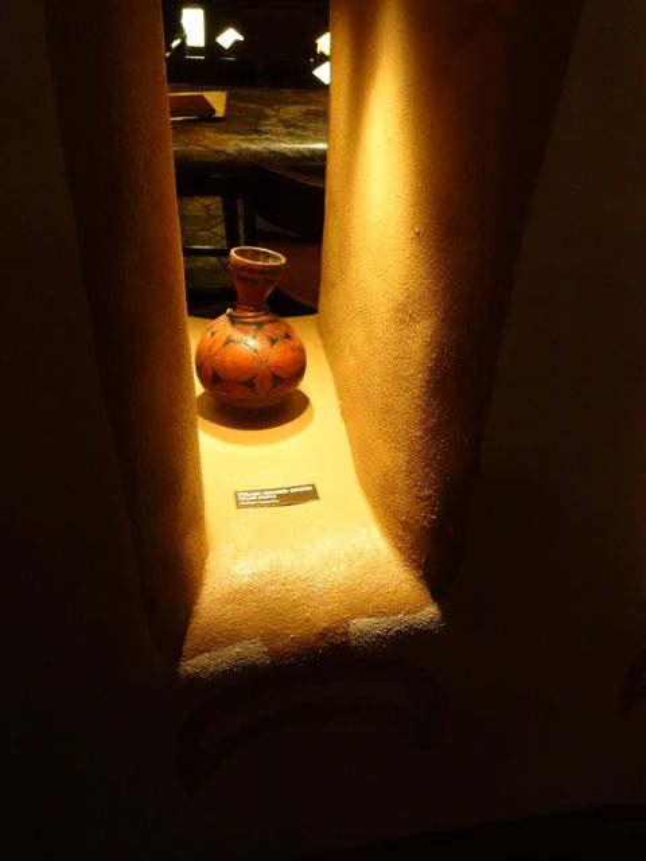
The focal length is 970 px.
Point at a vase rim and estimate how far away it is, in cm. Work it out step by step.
Location: (256, 256)
Opposite edges: (229, 252), (285, 260)
Apparent size = sqrt((285 - 229)**2 + (260 - 252)**2) = 57 px
Actual size ~ 8.0 cm
Depth = focal length * actual size / apparent size = 970 * 8.0 / 57 = 136.1 cm
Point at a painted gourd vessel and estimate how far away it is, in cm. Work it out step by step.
Location: (250, 339)
Opposite edges: (246, 408), (256, 248)
Apparent size = sqrt((256 - 246)**2 + (408 - 248)**2) = 160 px
Actual size ~ 22.1 cm
Depth = focal length * actual size / apparent size = 970 * 22.1 / 160 = 134.0 cm
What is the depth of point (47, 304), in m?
0.861
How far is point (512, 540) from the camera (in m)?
1.043
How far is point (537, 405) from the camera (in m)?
0.969
